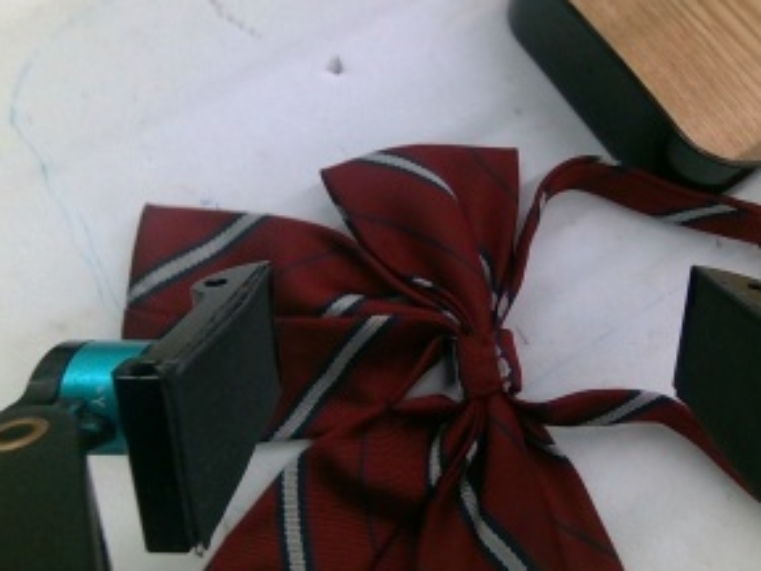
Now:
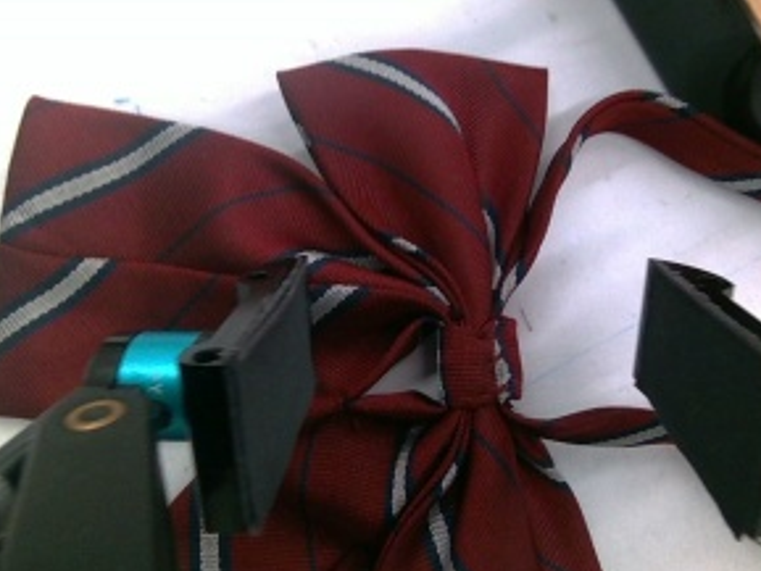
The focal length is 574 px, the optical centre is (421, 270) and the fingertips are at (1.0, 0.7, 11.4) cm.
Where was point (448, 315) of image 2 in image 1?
[460, 330]
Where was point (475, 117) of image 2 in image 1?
[466, 187]
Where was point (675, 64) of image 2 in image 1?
[612, 135]
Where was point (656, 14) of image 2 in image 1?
[592, 102]
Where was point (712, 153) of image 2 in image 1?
[648, 196]
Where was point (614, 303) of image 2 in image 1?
[591, 318]
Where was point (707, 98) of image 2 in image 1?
[638, 157]
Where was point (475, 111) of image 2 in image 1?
[465, 183]
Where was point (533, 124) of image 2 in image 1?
[509, 189]
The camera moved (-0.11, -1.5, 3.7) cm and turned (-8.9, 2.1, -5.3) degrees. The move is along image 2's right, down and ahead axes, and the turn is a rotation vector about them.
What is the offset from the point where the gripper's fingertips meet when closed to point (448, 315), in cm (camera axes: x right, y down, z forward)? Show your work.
Same point in image 1: (460, 330)
Lens distortion: small
Corrected for the turn = (460, 330) rotated by (8.9, -2.1, 5.3) degrees = (437, 243)
Parallax in y = 243 - 315 = -72 px
Pixels from centre = 243 - 270 = -27 px
Depth = (focal length * move down - pixels from centre * move ahead) / parallax = (574 * (-1.5) - (-27) * 3.7) / (-72) = (-861 - (-99.9)) / (-72) = -761.1 / (-72) = 10.6 cm
Right of the camera = (x - centre x) * depth / focal length = (448 - 421) * 10.6 / 574 = 0.5 cm
Down from the camera = (y - centre y) * depth / focal length = (315 - 270) * 10.6 / 574 = 0.8 cm
Offset = (right, down, depth) - fingertips = (0.5, 0.8, 10.6) - (1.0, 0.7, 11.4) = (-0.5, 0.1, -0.8) cm
Would the fingertips close on that exact spot? yes
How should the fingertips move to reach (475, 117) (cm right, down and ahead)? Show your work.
Same point in image 1: (466, 187)
Lens distortion: small
Corrected for the turn = (466, 187) rotated by (8.9, -2.1, 5.3) degrees = (458, 97)
Parallax in y = 97 - 117 = -20 px
Pixels from centre = 97 - 270 = -173 px
Depth = (focal length * move down - pixels from centre * move ahead) / parallax = (574 * (-1.5) - (-173) * 3.7) / (-20) = (-861 - (-640.1)) / (-20) = -220.9 / (-20) = 11.0 cm
Right of the camera = (x - centre x) * depth / focal length = (475 - 421) * 11.0 / 574 = 1.0 cm
Down from the camera = (y - centre y) * depth / focal length = (117 - 270) * 11.0 / 574 = -2.9 cm
Offset = (right, down, depth) - fingertips = (1.0, -2.9, 11.0) - (1.0, 0.7, 11.4) = (0.0, -3.6, -0.4) cm
Would the fingertips close on that exact spot? no
